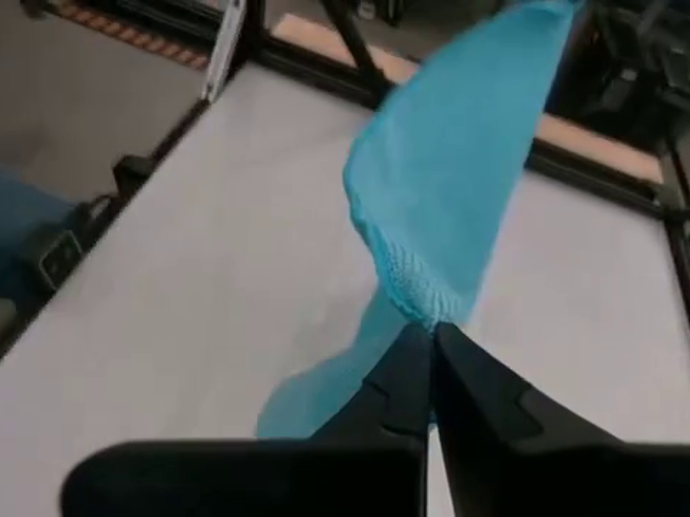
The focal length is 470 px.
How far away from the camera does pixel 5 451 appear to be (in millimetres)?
364

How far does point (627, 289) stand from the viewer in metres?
0.608

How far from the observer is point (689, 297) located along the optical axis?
613 millimetres

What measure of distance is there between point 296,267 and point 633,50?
7.059ft

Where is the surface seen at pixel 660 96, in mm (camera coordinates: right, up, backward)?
(1335, 685, -1851)

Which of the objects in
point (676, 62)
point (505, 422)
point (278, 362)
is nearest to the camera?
point (505, 422)

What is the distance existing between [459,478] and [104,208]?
50.7 centimetres

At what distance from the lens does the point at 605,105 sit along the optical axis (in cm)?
199.6

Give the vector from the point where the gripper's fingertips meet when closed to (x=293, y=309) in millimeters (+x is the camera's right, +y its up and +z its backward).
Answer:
(-71, -33, -378)

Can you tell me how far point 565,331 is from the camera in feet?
1.783

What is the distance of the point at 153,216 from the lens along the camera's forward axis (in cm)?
51.4

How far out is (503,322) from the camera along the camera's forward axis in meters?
0.532

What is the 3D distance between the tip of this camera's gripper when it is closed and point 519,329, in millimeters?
466

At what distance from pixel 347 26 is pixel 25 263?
0.482m

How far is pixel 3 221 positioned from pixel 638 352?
703 millimetres

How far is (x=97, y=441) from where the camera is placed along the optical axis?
379mm

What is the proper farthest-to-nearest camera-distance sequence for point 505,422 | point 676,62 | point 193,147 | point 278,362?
point 676,62, point 193,147, point 278,362, point 505,422

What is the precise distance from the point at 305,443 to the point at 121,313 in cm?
45.6

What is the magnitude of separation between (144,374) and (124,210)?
186 mm

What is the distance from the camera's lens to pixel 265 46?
711 mm

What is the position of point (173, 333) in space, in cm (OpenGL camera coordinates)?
(-15.7, -7.0, -44.4)

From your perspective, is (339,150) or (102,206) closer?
(102,206)

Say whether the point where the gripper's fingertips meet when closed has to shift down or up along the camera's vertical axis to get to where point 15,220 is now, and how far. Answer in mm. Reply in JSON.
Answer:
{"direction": "up", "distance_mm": 54}

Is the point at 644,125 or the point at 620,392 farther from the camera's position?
the point at 644,125

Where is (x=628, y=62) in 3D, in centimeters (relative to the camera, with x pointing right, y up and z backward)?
(120.0, 83.0, -186.1)

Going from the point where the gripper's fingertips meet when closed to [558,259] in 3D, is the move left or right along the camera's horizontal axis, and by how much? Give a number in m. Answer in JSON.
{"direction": "right", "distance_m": 0.271}
